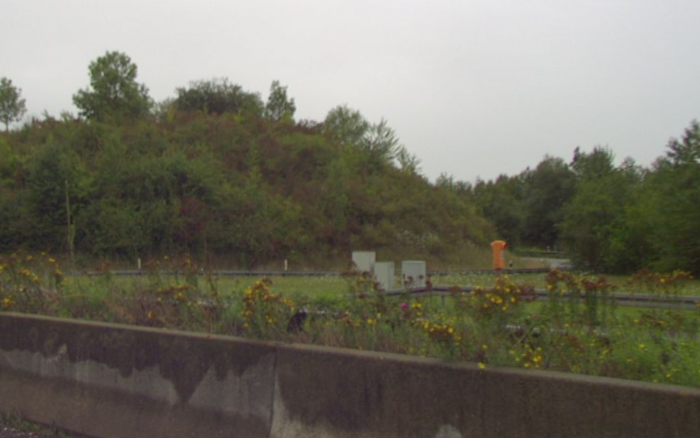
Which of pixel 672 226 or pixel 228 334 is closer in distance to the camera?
pixel 228 334

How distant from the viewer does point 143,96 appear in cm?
7621

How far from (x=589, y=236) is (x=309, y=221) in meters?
21.0

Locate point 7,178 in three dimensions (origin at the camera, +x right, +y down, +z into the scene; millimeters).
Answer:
(-27468, -3219, 61169)

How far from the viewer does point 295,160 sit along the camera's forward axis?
69.5 metres

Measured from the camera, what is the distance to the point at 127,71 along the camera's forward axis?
75.3 metres

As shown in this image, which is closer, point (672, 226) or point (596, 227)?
point (672, 226)

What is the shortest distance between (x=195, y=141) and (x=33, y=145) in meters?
14.7

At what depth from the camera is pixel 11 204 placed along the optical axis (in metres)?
55.7

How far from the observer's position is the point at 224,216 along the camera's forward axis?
5893 cm

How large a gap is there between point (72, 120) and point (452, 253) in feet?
111

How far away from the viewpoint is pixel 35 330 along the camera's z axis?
236 inches

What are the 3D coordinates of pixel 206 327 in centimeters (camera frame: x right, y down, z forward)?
(-116, 85, 642)

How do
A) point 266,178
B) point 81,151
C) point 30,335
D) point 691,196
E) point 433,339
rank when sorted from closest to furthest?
point 433,339 → point 30,335 → point 691,196 → point 81,151 → point 266,178

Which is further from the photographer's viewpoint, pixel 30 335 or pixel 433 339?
pixel 30 335

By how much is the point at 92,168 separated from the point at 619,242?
37824 mm

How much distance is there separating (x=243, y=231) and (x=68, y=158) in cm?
1661

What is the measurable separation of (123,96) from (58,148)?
11023 mm

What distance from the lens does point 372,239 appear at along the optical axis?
2542 inches

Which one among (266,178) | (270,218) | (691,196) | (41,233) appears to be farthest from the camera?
(266,178)

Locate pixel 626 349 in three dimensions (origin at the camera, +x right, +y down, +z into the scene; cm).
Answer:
(151, 72, 499)

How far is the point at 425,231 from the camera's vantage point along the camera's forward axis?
68186 millimetres

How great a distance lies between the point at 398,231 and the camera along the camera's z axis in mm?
67730
